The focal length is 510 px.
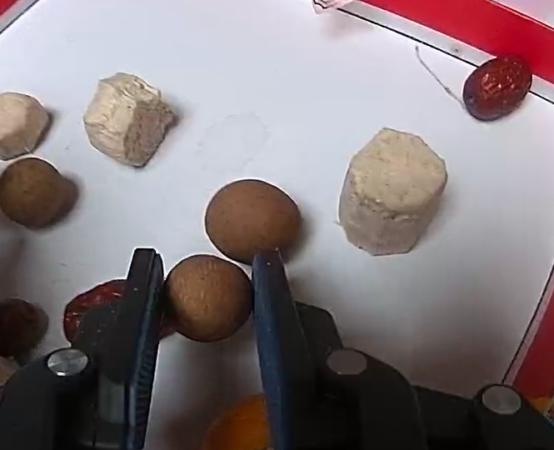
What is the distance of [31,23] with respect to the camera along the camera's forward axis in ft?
0.688

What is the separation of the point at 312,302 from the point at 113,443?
3.19 inches

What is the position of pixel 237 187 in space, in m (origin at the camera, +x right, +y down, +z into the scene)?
(-0.011, -0.010, 0.139)

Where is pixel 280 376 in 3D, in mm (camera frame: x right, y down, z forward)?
(1, 25, 84)

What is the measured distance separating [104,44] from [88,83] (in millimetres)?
22

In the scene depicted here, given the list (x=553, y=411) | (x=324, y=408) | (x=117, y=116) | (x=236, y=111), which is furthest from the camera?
(x=236, y=111)

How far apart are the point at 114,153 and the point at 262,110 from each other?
53mm

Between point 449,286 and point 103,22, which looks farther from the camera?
point 103,22

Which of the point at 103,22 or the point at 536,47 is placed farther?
the point at 103,22

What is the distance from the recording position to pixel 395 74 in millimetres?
177

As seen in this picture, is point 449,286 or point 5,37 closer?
point 449,286

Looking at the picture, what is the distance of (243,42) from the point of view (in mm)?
190

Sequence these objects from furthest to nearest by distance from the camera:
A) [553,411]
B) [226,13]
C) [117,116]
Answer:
[226,13] → [117,116] → [553,411]

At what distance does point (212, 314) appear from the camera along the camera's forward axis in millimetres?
112

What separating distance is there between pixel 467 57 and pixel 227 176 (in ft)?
0.327

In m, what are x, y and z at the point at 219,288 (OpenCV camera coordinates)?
(-0.012, 0.014, 0.113)

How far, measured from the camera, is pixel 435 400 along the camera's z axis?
81 mm

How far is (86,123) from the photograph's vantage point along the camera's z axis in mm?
151

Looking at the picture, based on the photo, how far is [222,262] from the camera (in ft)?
0.386

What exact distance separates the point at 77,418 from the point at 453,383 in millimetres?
97

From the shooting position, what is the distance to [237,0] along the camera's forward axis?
0.202 m

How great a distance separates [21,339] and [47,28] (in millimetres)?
148

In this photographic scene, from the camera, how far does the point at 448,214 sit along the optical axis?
0.152m
